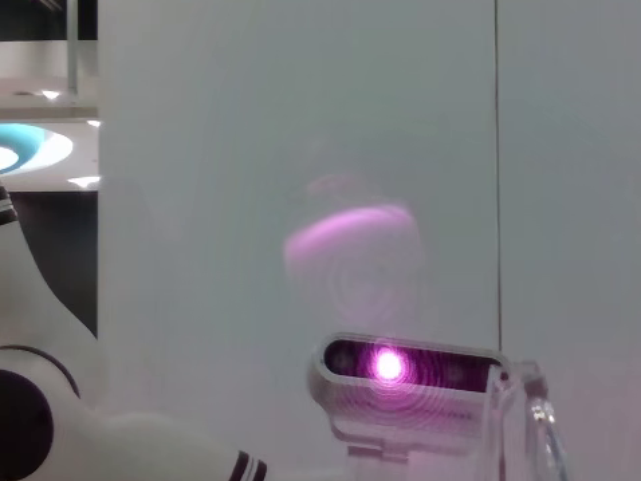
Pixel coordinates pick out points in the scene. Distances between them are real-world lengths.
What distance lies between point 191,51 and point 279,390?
0.345 metres

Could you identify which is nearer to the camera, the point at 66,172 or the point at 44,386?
the point at 44,386

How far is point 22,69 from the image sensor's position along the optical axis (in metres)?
3.719

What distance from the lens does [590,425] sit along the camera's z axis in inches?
30.46

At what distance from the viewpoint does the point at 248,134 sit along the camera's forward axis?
2.633 feet

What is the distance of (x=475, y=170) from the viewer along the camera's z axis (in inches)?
30.78

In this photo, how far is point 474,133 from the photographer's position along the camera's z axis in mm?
782

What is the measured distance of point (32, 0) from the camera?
3745mm

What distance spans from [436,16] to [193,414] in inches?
17.92

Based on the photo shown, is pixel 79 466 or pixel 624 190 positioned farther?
pixel 624 190

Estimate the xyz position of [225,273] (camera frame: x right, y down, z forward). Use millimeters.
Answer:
(-93, 33, 804)

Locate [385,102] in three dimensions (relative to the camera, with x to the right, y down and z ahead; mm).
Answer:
(63, -135, 790)

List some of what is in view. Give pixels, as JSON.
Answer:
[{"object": "glasses", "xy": [539, 454]}]

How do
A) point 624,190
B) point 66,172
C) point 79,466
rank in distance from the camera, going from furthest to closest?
1. point 66,172
2. point 624,190
3. point 79,466

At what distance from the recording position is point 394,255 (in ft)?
2.589

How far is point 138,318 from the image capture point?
2.662ft

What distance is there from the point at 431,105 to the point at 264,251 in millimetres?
216

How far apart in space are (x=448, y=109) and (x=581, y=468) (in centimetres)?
37.0
